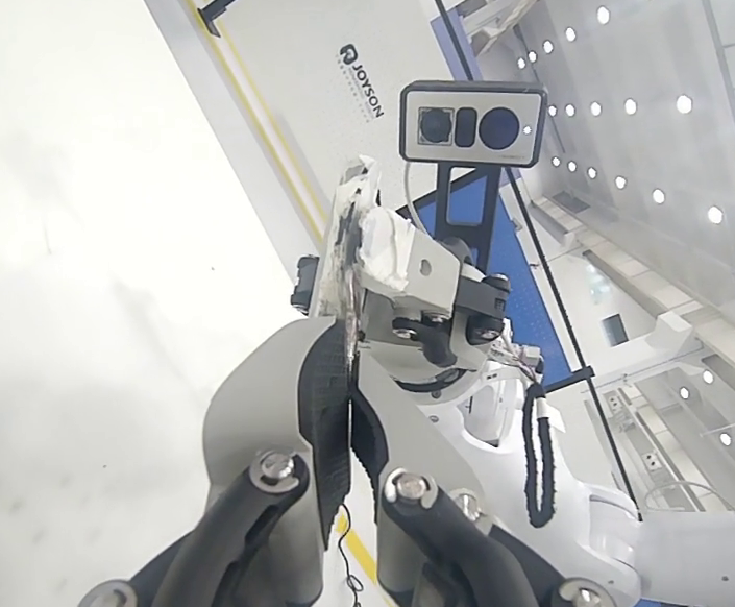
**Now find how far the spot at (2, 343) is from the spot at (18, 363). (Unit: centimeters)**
Best guess: 1.2cm.

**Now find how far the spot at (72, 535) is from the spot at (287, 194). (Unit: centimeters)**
Best guess: 289.7cm.

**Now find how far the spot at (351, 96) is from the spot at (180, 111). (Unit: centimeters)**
Best guess: 253.3cm.

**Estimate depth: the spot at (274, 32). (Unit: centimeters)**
It's roughly 284.7cm from the lens.

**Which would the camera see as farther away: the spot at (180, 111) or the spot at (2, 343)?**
It's the spot at (180, 111).

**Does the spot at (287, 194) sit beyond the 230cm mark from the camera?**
yes

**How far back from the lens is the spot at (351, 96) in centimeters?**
The camera is 289.5cm from the spot at (351, 96).

